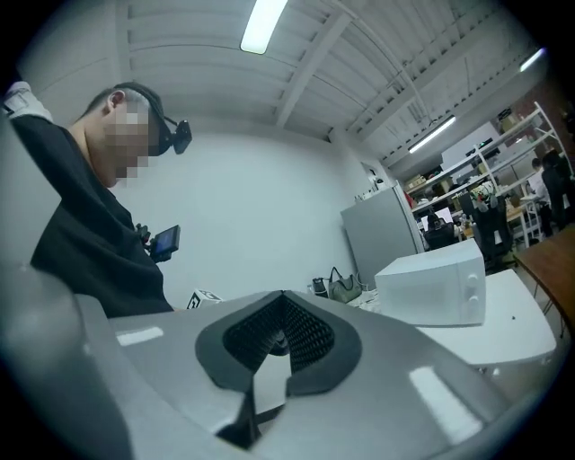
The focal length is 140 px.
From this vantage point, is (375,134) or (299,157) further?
(375,134)

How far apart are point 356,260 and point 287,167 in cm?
104.9

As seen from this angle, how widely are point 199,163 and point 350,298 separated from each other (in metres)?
1.521

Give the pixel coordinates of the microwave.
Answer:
[439, 287]

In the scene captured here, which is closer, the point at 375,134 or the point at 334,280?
the point at 334,280

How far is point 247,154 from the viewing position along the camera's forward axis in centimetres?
112.0

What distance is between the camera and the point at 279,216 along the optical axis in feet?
3.408

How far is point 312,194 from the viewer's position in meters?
1.268

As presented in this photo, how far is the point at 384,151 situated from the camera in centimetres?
245.6

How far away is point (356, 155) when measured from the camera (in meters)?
1.574

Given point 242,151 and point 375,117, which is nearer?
point 242,151

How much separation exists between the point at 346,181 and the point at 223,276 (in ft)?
5.514

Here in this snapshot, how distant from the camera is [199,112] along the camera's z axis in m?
1.049

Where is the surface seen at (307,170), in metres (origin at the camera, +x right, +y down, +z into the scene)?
(0.210, -0.588, 1.368)

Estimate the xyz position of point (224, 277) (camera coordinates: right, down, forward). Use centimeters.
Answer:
(-38.0, 30.6, 74.4)

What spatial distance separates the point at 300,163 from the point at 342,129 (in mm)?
1181

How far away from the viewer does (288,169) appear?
1.257 m

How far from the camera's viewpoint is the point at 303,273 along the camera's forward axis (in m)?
0.954
